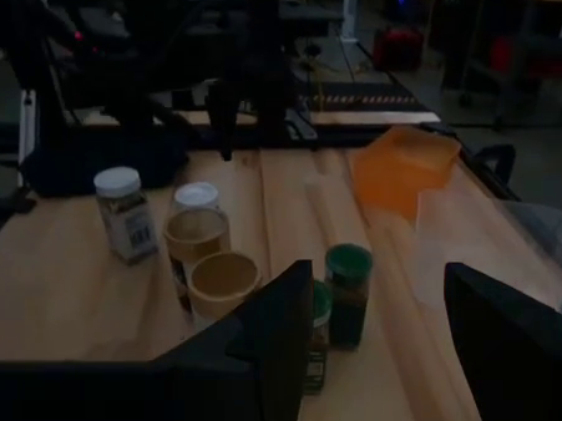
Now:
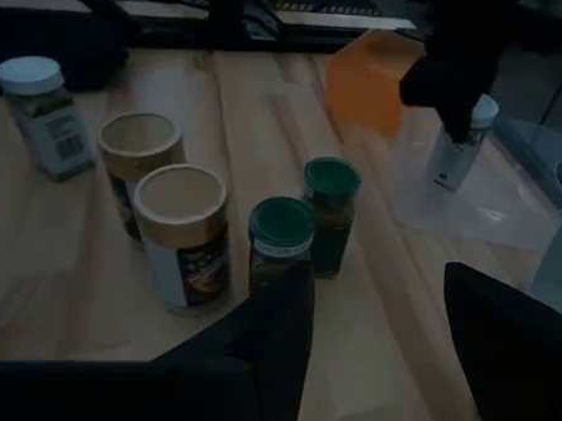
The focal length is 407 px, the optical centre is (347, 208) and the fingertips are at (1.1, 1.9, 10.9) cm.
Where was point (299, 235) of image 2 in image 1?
[318, 310]
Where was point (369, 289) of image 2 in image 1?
[386, 357]
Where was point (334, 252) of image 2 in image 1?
[354, 327]
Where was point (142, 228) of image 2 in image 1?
[193, 303]
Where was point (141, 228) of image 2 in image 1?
[192, 303]
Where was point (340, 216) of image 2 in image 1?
[356, 295]
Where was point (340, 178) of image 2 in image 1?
[355, 263]
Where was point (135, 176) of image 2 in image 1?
[190, 258]
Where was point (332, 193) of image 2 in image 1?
[348, 275]
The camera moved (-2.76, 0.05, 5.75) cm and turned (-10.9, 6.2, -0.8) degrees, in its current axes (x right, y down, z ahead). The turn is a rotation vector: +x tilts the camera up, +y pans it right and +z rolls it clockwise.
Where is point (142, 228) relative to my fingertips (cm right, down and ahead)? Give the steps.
In image 1: (193, 303)
Lens distortion: small
Corrected for the turn = (193, 303) rotated by (10.9, -6.2, 0.8) degrees = (144, 224)
Shift in y = 224 − 228 = -4 px, too small to triangulate
Depth by eye ≈ 25.8 cm
Right of the camera = (x − centre x) × depth ÷ focal length = (142 − 347) × 25.8 ÷ 407 = -13.0 cm
Down from the camera = (y − centre y) × depth ÷ focal length = (228 − 208) × 25.8 ÷ 407 = 1.3 cm
Offset = (right, down, depth) − fingertips = (-13.0, 1.3, 25.8) − (1.1, 1.9, 10.9) = (-14.1, -0.6, 14.9) cm
Between the fingers? no
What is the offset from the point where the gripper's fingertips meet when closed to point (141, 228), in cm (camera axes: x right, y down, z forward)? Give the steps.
In image 1: (192, 303)
Lens distortion: small
Corrected for the turn = (192, 303) rotated by (10.9, -6.2, 0.8) degrees = (143, 224)
Shift in y = 224 − 228 = -4 px, too small to triangulate
Depth by eye ≈ 26.1 cm
Right of the camera = (x − centre x) × depth ÷ focal length = (141 − 347) × 26.1 ÷ 407 = -13.2 cm
Down from the camera = (y − centre y) × depth ÷ focal length = (228 − 208) × 26.1 ÷ 407 = 1.3 cm
Offset = (right, down, depth) − fingertips = (-13.2, 1.3, 26.1) − (1.1, 1.9, 10.9) = (-14.3, -0.6, 15.2) cm
Between the fingers? no
